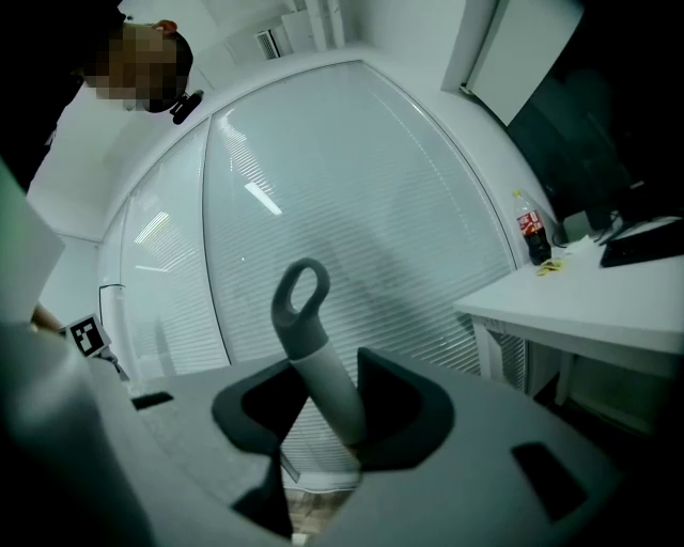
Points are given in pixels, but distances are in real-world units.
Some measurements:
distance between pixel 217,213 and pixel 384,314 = 77.8cm
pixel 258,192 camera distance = 56.6cm
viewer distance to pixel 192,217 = 58.9cm
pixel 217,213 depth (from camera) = 58.1cm
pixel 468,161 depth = 46.9cm
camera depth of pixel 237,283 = 54.1cm
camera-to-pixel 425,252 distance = 47.8cm
